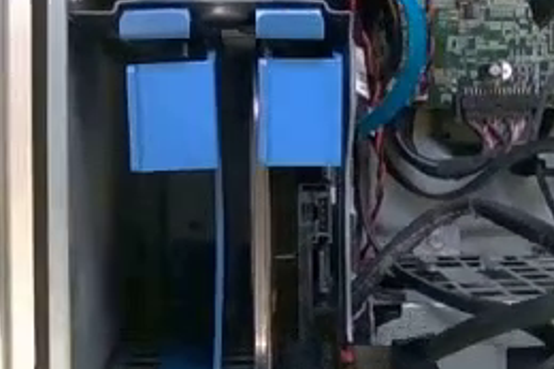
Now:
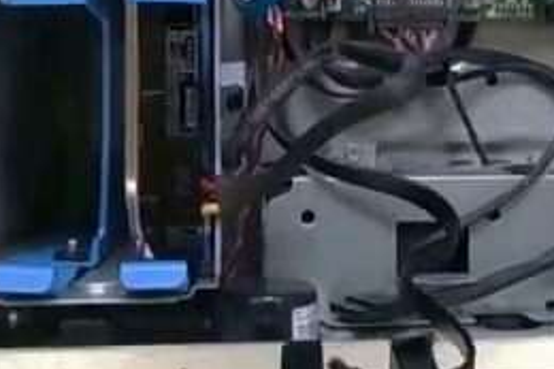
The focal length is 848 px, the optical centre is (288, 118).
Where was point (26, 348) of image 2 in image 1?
out of view
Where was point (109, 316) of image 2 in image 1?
out of view
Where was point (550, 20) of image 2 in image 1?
out of view
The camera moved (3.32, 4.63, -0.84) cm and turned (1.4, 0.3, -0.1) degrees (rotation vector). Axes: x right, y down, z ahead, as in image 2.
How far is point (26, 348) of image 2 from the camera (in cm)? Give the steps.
Match in image 1: out of view, so can't triangulate
Depth ≈ 19.8 cm
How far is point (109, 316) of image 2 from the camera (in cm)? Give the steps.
Match in image 1: out of view, so can't triangulate
Depth ≈ 21.5 cm
